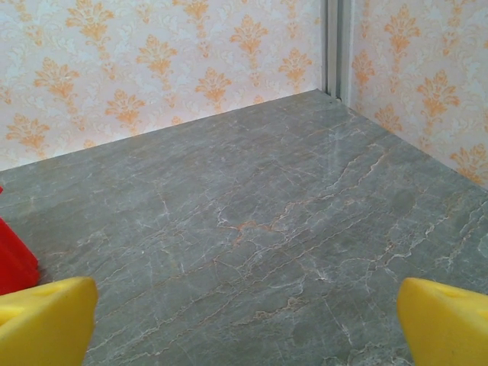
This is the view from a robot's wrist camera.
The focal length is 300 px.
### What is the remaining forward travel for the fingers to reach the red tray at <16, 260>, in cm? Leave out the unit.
10.1

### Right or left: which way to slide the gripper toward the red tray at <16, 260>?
left

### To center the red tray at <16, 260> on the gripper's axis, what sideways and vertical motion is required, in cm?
left 17.0, down 7.5

